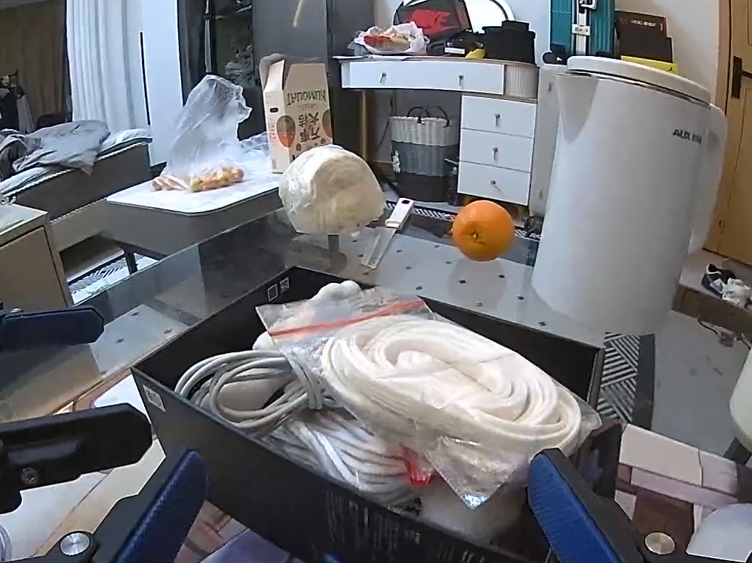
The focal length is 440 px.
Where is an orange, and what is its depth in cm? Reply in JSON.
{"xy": [483, 225], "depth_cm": 41.1}
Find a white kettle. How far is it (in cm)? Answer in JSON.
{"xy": [637, 167], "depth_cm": 26.5}
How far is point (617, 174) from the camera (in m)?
0.28
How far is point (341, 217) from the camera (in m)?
0.49
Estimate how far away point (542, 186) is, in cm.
172.5
